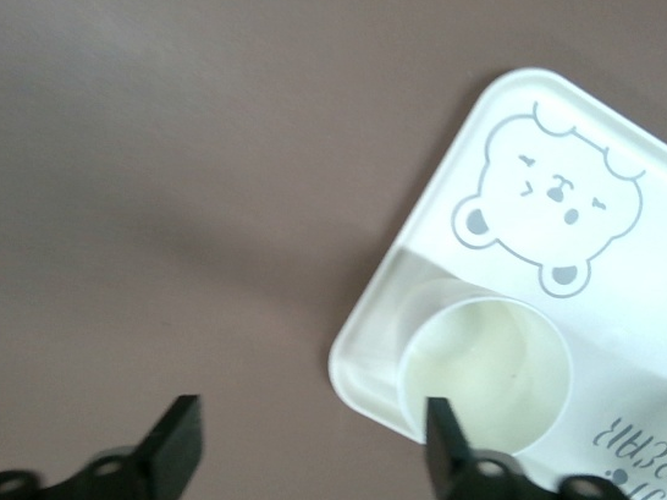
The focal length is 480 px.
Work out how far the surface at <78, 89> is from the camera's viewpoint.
10.4 inches
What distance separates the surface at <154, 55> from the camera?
10.3 inches
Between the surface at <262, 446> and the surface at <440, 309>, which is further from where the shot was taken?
The surface at <262, 446>
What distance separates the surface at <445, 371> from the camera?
11.1 inches
